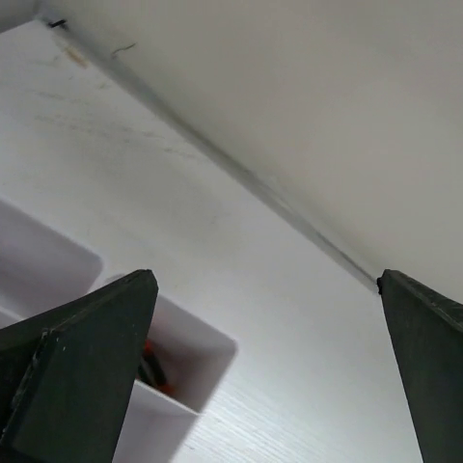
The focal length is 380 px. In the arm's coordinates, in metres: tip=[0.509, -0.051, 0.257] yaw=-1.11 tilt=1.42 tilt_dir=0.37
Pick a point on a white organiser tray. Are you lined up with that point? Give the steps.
White organiser tray: at (30, 269)
Going straight down, the gripper lands at: (150, 360)
Error right in the picture: about -0.095 m
Error up in the picture: about 0.053 m
Picture right, in the arm's axes = (cos(yaw), sin(yaw)) = (cos(-1.11), sin(-1.11)) = (0.445, -0.896)
Picture up, in the arm's axes = (-sin(yaw), cos(yaw)) = (0.896, 0.445)
Move = error right * picture right + error up * picture up = -0.095 * (0.445, -0.896) + 0.053 * (0.896, 0.445) = (0.005, 0.109) m
New position = tip + move = (0.509, -0.051) + (0.005, 0.109) = (0.514, 0.058) m
Length of the move = sqrt(0.005^2 + 0.109^2) = 0.109 m
Lined up (within 0.02 m)? 0.109 >= 0.02, so no
